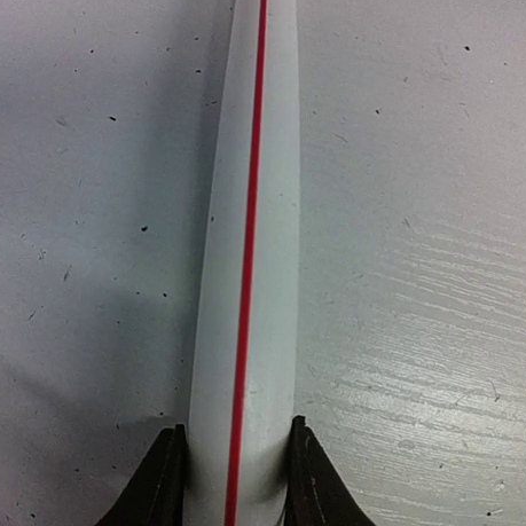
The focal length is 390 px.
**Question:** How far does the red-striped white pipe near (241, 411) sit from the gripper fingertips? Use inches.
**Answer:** Something like 0.4 in.

